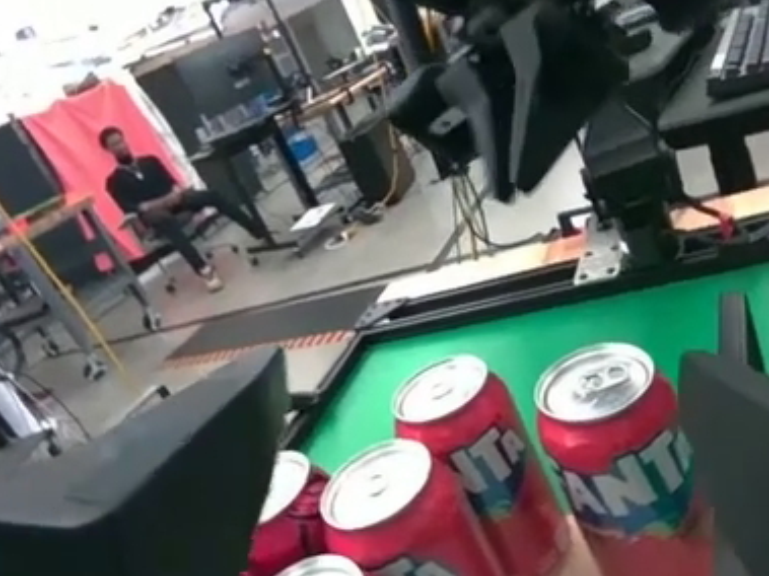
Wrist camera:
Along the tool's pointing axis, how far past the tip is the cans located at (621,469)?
Roughly 13.4 centimeters ahead of the tips.
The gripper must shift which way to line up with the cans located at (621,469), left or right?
The cans located at (621,469)? right.
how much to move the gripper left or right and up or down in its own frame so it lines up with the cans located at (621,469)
Move 7.3 centimeters right and 12.2 centimeters down.
